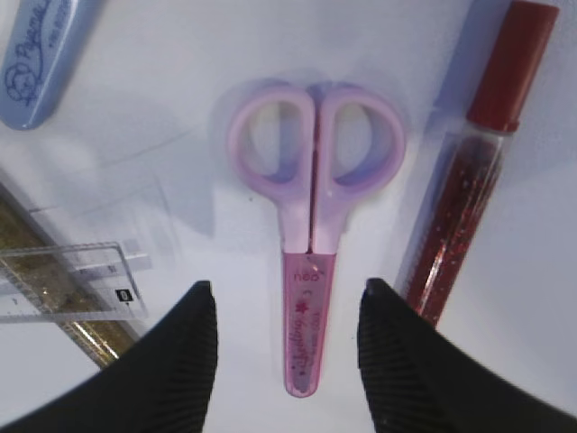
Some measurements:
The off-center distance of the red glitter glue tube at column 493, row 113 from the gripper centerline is 57 millimetres right.
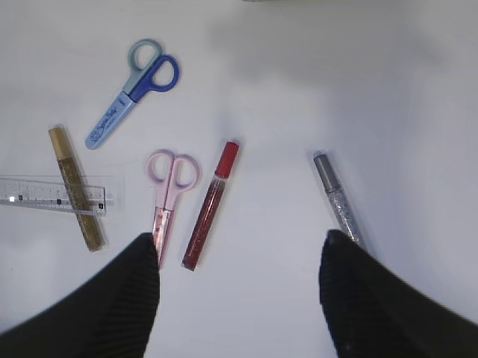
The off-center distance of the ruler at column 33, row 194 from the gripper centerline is 210 millimetres left.
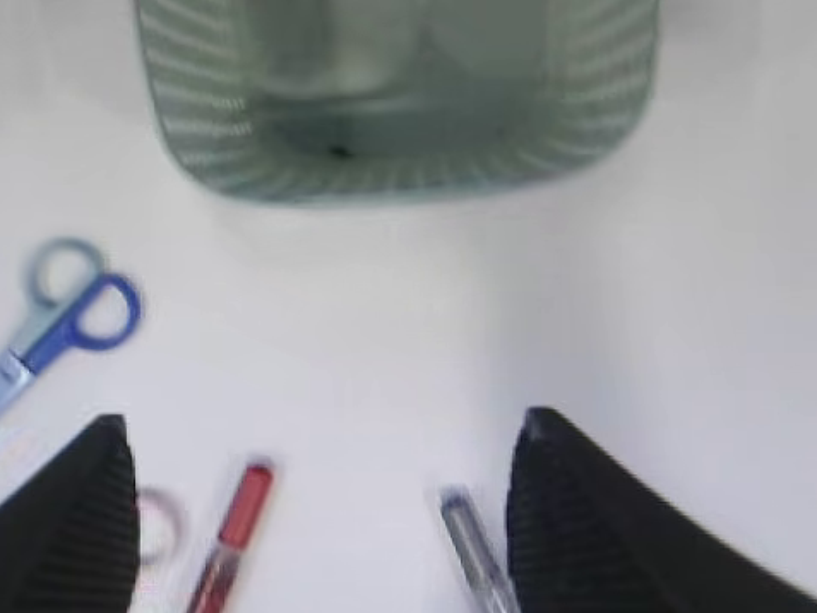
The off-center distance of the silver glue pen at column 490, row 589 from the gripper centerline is 69 millimetres right.
